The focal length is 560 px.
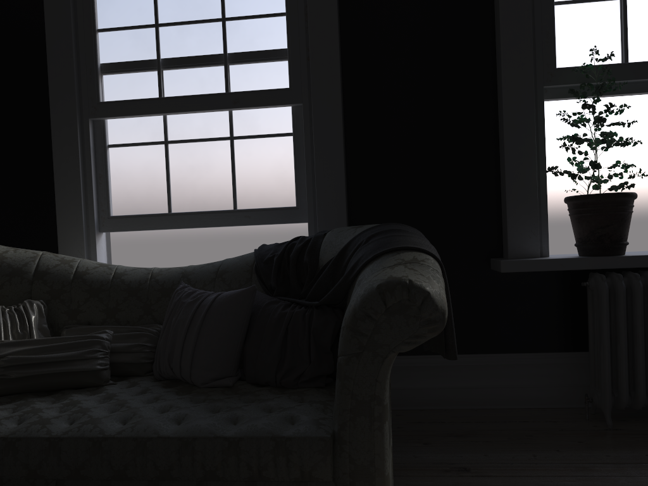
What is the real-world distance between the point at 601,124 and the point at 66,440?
2.96m

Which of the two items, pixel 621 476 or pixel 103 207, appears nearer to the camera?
pixel 621 476

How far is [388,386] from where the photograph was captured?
6.15 ft

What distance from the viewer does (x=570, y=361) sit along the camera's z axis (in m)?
3.37

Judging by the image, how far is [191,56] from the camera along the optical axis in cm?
349

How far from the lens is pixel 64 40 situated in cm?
351

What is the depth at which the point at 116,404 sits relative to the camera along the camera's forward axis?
2265mm

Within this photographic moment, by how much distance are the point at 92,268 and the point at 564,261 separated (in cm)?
259

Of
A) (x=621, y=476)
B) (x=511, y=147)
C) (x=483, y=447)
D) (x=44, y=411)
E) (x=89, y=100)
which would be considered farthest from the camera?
(x=89, y=100)

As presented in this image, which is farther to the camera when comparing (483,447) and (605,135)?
(605,135)

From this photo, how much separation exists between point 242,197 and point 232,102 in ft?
1.91

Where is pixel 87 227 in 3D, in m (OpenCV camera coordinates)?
(-1.51, -0.17, 3.59)

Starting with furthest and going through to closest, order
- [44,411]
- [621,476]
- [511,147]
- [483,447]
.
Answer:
[511,147]
[483,447]
[621,476]
[44,411]

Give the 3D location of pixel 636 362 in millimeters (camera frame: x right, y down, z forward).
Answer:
(1671, 580, 2996)

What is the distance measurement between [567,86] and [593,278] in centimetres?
113

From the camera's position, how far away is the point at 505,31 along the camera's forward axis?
323 centimetres

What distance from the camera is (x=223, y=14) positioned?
3.45 m

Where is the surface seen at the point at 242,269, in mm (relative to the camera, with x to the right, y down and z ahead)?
(-423, 78, 2916)

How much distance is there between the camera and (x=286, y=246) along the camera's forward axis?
9.39 ft

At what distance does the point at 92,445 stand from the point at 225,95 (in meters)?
2.22

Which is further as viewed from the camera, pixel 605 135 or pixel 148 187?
pixel 148 187

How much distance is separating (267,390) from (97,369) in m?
0.81

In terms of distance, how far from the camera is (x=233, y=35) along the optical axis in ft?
11.3
